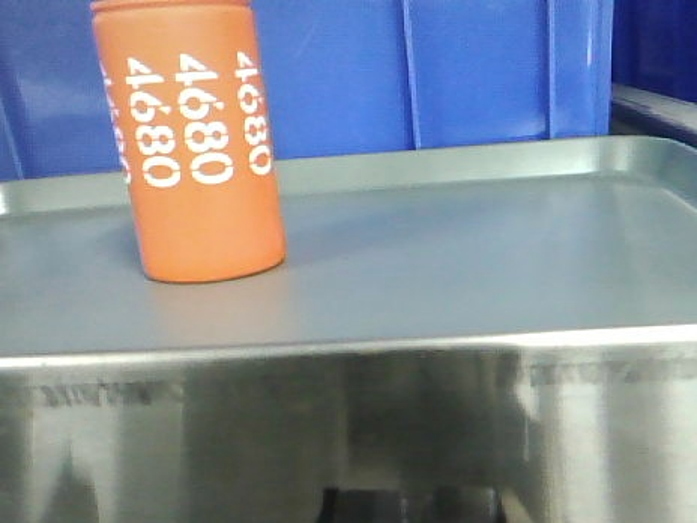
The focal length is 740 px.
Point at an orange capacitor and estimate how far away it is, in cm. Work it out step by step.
Pixel: (179, 59)
Edges: (119, 146), (268, 122)
Size in pixels = √((268 - 119)² + (146 - 122)²) = 151 px
Physical size ≈ 4.4 cm
Distance = focal length · physical size / size in pixels = 740 · 4.4 / 151 = 21.6 cm
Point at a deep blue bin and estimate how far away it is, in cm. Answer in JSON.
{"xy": [367, 75], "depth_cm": 36.6}
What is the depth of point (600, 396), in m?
0.15
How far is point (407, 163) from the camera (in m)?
0.37
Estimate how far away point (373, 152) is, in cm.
38.2
